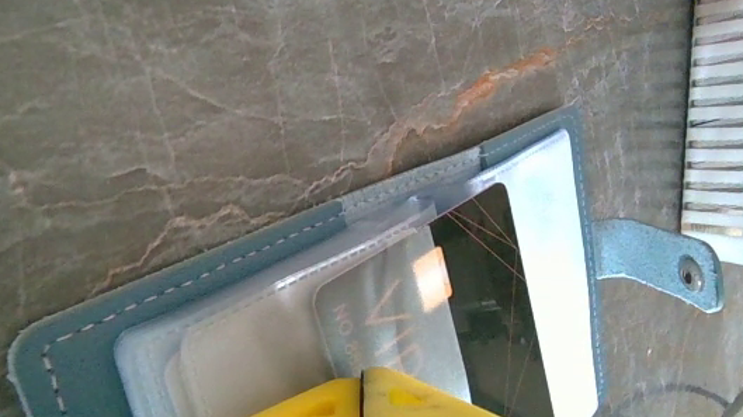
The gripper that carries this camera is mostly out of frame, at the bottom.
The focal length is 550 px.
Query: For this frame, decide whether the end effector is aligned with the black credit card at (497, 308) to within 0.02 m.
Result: No
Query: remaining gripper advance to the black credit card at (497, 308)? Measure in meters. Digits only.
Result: 0.043
